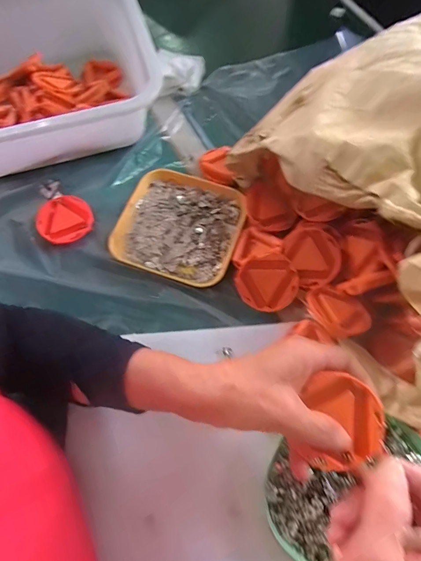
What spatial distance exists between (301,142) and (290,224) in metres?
0.129

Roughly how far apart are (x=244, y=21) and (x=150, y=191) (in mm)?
658

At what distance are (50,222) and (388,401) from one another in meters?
0.426

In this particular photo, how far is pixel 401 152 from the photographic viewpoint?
0.880 ft

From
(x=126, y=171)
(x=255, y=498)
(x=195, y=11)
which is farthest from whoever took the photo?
(x=195, y=11)

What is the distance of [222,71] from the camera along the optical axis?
59.1cm

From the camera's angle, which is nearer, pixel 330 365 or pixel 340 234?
pixel 330 365

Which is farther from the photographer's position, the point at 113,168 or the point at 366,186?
the point at 113,168

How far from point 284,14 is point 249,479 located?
1.007 metres

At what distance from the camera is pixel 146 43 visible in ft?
1.686

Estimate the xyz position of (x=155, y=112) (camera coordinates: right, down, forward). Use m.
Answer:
(-0.083, -0.254, 0.532)

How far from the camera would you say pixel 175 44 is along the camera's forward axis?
2.203 feet

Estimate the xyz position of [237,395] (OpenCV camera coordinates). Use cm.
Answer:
(1.7, 7.2, 22.2)

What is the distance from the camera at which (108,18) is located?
1.834 feet

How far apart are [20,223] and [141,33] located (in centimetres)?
32.3

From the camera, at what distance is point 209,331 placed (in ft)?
1.266

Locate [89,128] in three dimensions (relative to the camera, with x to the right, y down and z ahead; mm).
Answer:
(-143, -179, 417)

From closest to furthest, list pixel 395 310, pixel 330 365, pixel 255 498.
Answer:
pixel 330 365
pixel 255 498
pixel 395 310

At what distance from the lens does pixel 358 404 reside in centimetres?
24.1

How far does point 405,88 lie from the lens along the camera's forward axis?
0.286 m

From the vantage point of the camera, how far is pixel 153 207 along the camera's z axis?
46.2 centimetres

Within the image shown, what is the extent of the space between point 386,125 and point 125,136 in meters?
0.330

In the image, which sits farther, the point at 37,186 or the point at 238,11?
the point at 238,11
